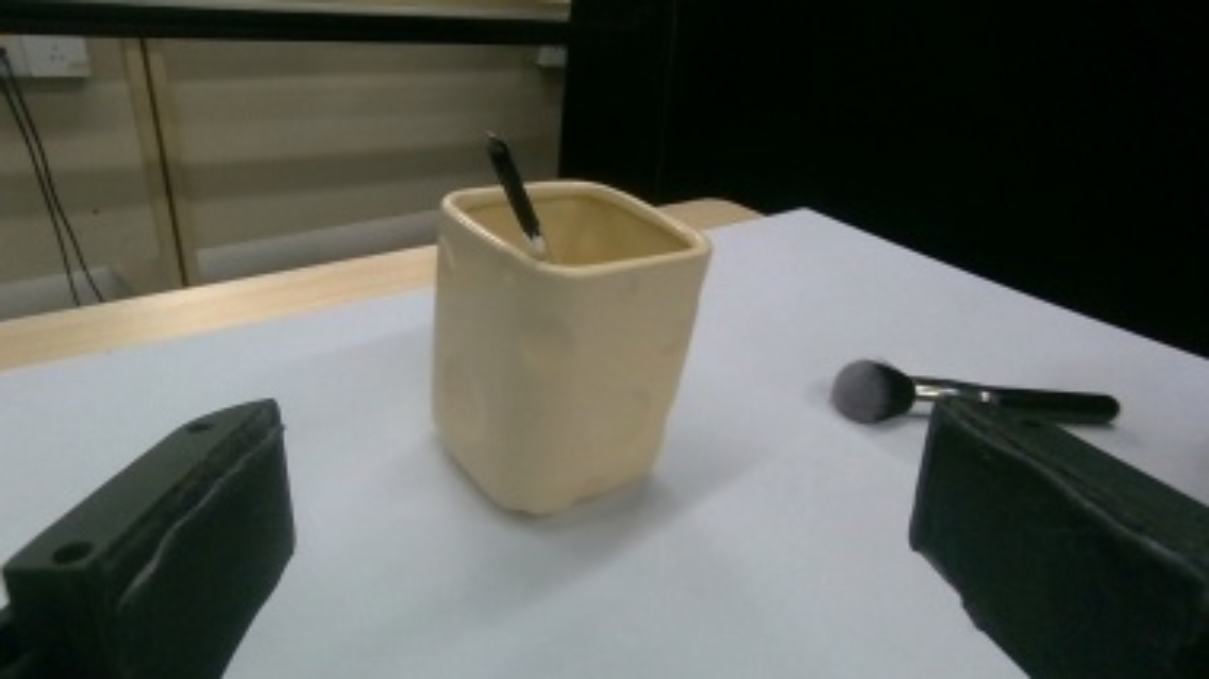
Question: Any cup in view?
Answer: Yes

